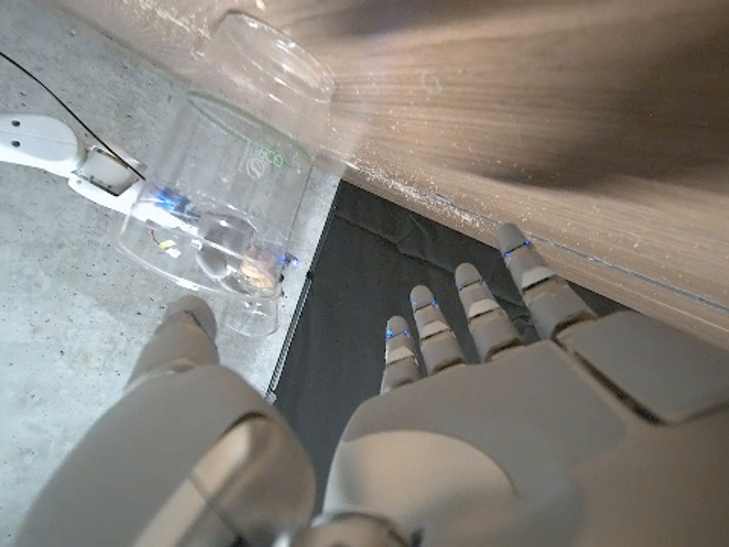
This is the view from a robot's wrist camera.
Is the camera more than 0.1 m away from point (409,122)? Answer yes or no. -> Yes
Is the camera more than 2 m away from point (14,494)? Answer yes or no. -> No
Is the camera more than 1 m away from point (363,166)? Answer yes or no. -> No
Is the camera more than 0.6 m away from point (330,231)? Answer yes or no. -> Yes
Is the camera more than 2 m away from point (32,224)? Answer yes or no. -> No
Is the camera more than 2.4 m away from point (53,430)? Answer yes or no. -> No
